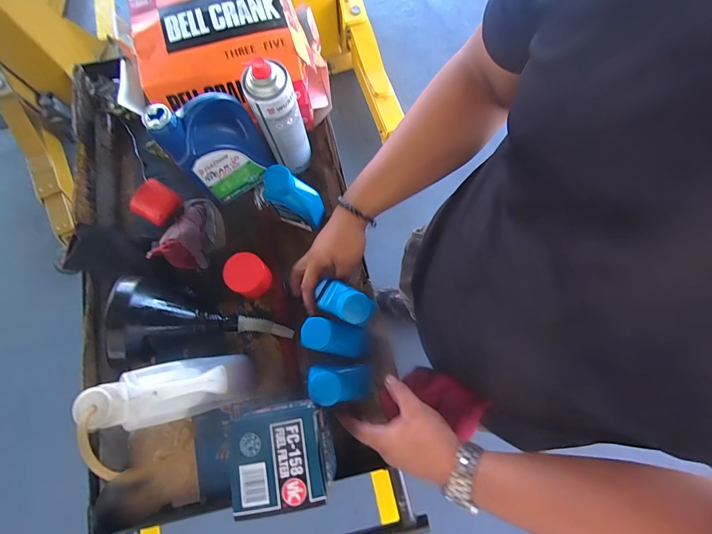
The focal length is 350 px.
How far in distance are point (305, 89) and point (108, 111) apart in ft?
1.293

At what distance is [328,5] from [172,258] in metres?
1.321

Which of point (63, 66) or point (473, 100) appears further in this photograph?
point (63, 66)

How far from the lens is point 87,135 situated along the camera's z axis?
632 mm

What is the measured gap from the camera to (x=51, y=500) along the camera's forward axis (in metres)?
1.589

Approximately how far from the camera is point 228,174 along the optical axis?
1.828 feet

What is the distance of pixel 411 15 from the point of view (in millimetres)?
1561

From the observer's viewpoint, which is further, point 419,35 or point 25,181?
point 25,181

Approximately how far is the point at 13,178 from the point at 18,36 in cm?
73.3

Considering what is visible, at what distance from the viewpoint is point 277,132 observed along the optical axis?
0.513 meters

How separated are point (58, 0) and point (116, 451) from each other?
7.974 ft

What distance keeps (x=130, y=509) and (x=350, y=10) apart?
1.752 meters

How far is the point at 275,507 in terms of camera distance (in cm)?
36.6

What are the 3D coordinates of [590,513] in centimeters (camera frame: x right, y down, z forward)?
(20.3, 21.3, 30.1)

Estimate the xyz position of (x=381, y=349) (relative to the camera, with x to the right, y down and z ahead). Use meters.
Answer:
(0.038, 0.124, 0.524)

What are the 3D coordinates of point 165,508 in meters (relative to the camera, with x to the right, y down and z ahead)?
(-0.273, 0.346, 0.498)

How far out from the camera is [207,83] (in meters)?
0.517

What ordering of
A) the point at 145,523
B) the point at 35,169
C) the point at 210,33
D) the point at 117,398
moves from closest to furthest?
the point at 117,398 → the point at 145,523 → the point at 210,33 → the point at 35,169

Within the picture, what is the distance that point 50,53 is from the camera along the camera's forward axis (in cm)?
140.1

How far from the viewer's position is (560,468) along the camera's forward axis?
33.6 centimetres

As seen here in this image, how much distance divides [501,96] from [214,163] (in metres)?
0.398

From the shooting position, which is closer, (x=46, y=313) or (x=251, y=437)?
(x=251, y=437)

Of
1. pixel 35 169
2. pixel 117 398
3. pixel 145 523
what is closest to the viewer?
pixel 117 398
